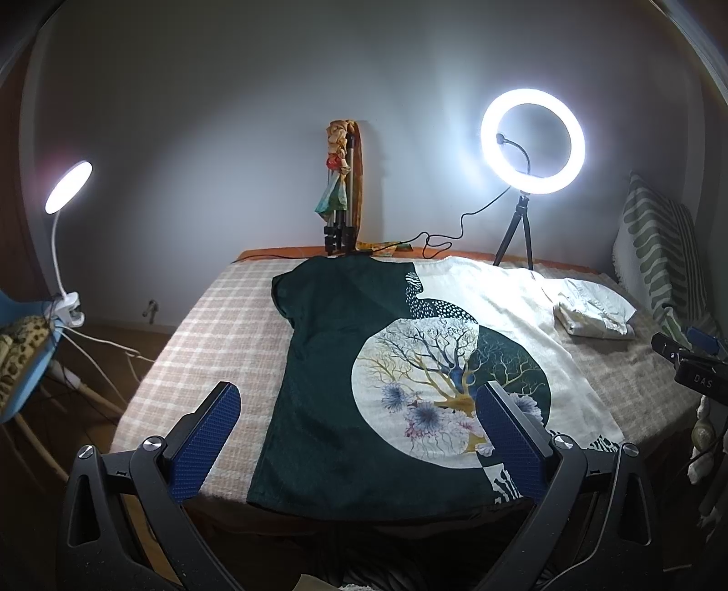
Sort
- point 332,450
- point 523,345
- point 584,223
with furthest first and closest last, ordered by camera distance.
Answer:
point 584,223 → point 523,345 → point 332,450

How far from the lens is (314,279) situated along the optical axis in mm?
546

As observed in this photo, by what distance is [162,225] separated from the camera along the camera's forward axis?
65.5 cm

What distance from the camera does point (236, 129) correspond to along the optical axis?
53.8cm

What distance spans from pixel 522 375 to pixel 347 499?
11.41 inches

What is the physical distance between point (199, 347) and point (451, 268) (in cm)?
53.8

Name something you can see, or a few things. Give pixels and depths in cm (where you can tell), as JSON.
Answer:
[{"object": "scarf", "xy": [341, 182], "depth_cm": 56.0}, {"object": "checked blanket", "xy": [219, 314], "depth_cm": 47.6}, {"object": "clip-on lamp", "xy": [68, 186]}]

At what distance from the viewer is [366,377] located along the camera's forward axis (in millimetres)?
353

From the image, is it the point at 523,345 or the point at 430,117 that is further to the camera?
the point at 430,117

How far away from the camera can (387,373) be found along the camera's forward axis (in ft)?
1.17

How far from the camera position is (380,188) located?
0.64 meters

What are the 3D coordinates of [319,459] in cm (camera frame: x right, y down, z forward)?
(-4.1, 16.2, 25.9)

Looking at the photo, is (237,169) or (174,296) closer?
(237,169)

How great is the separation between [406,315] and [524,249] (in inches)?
20.35

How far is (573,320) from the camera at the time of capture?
417 millimetres

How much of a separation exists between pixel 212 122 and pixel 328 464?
748mm

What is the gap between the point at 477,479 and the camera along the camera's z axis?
230mm

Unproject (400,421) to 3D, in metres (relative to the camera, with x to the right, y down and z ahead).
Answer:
(0.048, 0.134, 0.300)
